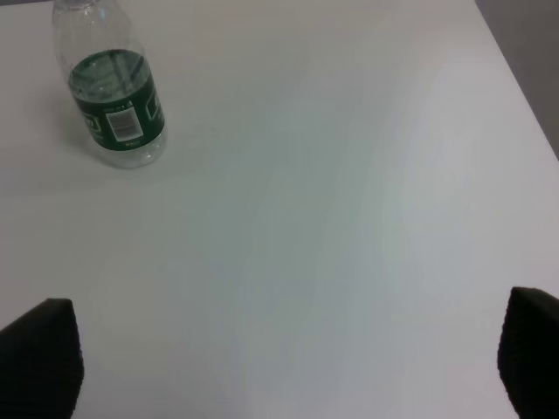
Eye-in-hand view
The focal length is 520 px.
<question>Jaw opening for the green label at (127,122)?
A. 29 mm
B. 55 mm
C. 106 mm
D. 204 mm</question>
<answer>B.</answer>
